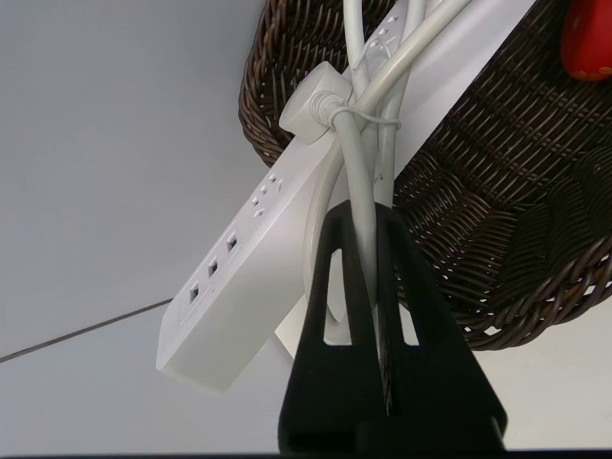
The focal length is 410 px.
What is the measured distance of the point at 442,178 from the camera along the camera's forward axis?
25.6 cm

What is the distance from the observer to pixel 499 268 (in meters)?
0.198

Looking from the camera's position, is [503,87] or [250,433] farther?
[250,433]

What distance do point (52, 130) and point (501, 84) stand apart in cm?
26.3

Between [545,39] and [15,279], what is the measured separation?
369 millimetres

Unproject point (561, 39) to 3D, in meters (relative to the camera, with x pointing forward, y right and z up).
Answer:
(0.198, 0.129, 0.095)

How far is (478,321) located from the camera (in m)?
0.174

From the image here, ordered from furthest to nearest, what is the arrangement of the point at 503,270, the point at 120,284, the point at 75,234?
1. the point at 120,284
2. the point at 75,234
3. the point at 503,270

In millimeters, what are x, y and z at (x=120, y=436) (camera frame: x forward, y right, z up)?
(316, -138, -155)

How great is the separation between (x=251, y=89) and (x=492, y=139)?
14.5cm

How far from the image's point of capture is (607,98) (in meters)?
0.203

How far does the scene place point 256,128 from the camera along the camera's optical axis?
233 millimetres

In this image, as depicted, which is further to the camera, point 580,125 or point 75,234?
point 75,234

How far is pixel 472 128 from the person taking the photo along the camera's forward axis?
249 millimetres

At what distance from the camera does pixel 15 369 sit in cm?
31.6

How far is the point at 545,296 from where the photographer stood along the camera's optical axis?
0.508ft

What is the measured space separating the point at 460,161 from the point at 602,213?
0.109 metres

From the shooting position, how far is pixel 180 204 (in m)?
0.315

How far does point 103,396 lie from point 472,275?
29.2cm

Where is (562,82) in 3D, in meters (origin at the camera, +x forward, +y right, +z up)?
(0.215, 0.140, 0.080)

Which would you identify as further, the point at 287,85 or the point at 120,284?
the point at 120,284

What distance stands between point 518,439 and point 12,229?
36.8 cm

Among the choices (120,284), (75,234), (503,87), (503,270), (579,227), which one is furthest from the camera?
(120,284)
